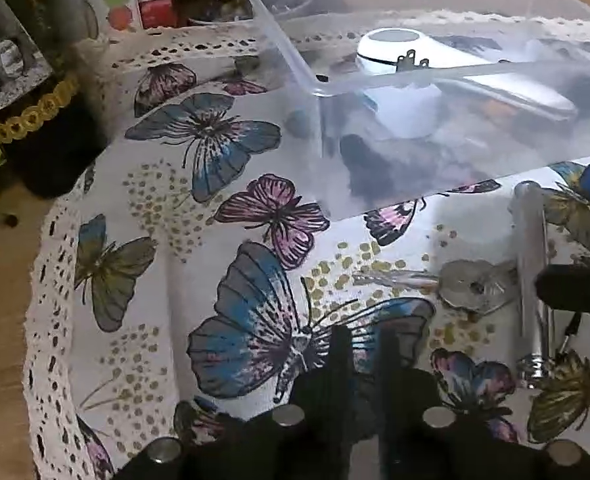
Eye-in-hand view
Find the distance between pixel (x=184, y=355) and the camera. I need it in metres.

0.146 m

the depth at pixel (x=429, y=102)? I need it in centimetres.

14.3 cm

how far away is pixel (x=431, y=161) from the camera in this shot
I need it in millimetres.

173 mm

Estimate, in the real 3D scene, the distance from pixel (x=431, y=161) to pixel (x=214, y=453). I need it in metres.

0.149 m

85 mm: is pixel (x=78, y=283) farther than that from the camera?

yes

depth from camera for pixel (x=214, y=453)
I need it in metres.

0.074 m

